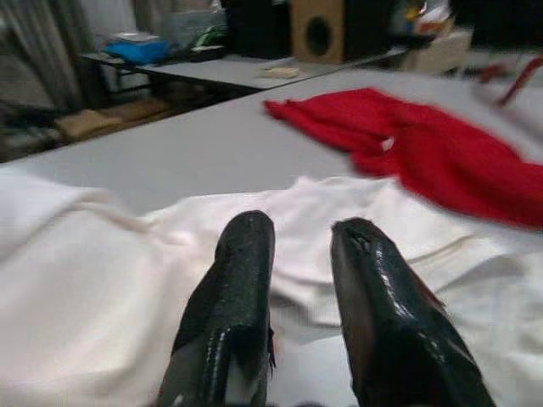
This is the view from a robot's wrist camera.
Given pixel (248, 255) and pixel (64, 216), return the one farther from the camera.
(A) pixel (248, 255)
(B) pixel (64, 216)
Answer: B
Report the depth value at pixel (463, 231).
(A) 0.248 meters
(B) 0.097 meters
(C) 0.155 meters
(D) 0.061 meters
Answer: A
Which is farther out, pixel (453, 169) or pixel (331, 48)?
(A) pixel (331, 48)
(B) pixel (453, 169)
Answer: A
Which one is closer to the lens, pixel (80, 377) or pixel (293, 216), in this image?
(A) pixel (80, 377)
(B) pixel (293, 216)
Answer: A
how far between pixel (248, 255) and pixel (331, 48)
(A) 0.136 meters
(B) 0.556 meters
(C) 1.127 meters
(D) 0.275 meters
Answer: C
